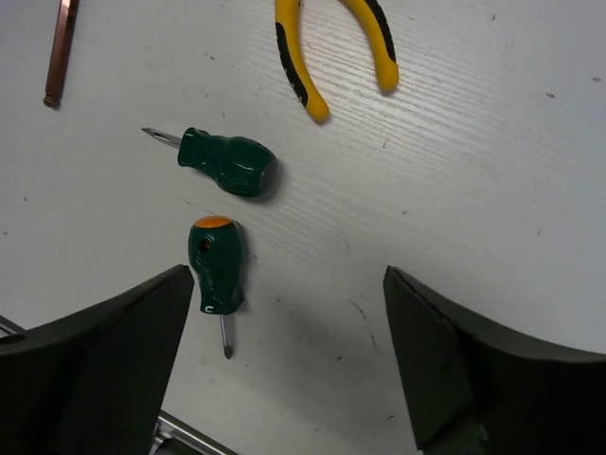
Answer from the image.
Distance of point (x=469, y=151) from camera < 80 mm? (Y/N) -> N
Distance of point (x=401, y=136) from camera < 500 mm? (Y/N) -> Y
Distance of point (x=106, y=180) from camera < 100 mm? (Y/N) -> N
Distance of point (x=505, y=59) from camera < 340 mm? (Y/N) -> Y
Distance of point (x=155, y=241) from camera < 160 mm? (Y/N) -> N
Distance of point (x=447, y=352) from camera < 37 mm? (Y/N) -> N
